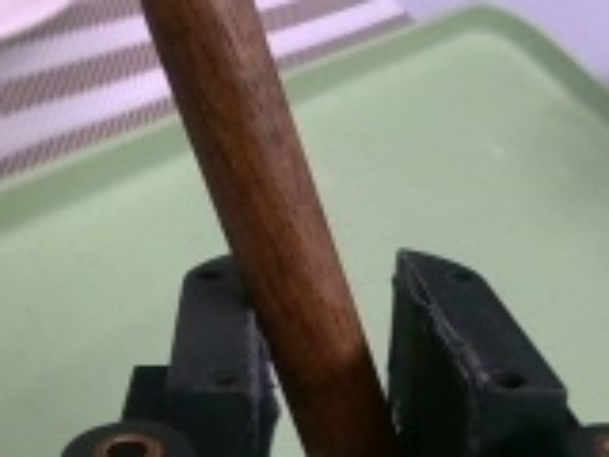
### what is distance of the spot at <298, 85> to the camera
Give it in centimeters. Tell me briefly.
In this image, the depth of the spot at <298, 85> is roughly 28 cm.

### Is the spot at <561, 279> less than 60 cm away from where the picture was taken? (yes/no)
Yes.

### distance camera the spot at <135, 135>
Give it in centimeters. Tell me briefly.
The spot at <135, 135> has a depth from the camera of 22 cm.

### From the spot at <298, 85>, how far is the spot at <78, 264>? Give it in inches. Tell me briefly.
The estimated distance from the spot at <78, 264> to the spot at <298, 85> is 4 in.

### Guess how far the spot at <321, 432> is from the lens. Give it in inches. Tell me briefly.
The estimated depth of the spot at <321, 432> from the camera is 4 in.

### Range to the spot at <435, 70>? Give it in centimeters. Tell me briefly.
The z-distance from the camera to the spot at <435, 70> is 35 cm.

